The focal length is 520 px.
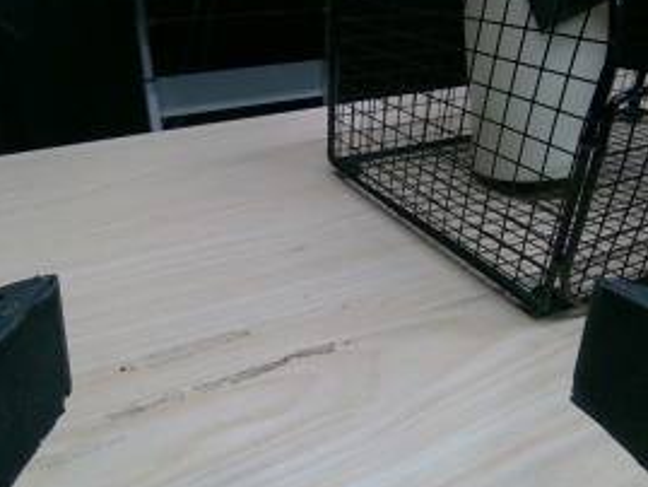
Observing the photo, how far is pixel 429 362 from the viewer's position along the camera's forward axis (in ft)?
0.698

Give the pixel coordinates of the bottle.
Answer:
(535,102)

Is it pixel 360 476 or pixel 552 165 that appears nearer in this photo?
pixel 360 476

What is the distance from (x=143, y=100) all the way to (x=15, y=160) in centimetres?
164.6

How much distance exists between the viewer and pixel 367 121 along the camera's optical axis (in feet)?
1.623

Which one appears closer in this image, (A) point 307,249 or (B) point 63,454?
(B) point 63,454

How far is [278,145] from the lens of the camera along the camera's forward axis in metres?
0.448

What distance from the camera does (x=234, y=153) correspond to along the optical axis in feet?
1.420

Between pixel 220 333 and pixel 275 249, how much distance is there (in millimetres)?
77

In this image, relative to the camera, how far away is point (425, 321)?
23.6 centimetres

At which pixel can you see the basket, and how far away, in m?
[437,196], 0.349 m

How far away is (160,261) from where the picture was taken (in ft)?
0.917

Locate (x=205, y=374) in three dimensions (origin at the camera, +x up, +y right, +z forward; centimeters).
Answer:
(-5.2, -4.7, 20.3)

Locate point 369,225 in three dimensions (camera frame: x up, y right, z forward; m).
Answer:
(0.011, 0.026, 0.317)

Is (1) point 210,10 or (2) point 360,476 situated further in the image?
(1) point 210,10

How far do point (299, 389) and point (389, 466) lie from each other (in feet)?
0.147

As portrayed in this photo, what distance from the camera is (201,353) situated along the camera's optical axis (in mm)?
214

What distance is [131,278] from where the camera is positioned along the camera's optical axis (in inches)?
10.41

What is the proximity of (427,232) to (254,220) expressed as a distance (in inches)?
4.10
